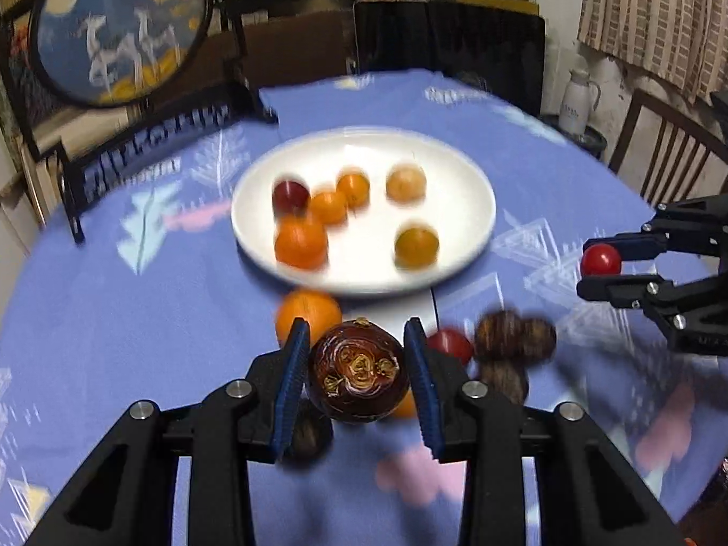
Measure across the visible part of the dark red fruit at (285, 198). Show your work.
True size ≈ 3.6 cm
Endpoints: (272, 201), (309, 194)
Size in the image = √((309 − 272)² + (201 − 194)²) = 38 px
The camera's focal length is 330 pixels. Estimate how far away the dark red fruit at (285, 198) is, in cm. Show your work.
Depth = focal length × true size / size in the image = 330 × 3.6 / 38 = 31.3 cm
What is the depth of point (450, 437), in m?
0.065
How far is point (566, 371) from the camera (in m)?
0.192
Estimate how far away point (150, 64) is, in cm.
37.2
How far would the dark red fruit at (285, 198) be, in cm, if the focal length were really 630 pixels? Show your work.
Depth = focal length × true size / size in the image = 630 × 3.6 / 38 = 59.7 cm
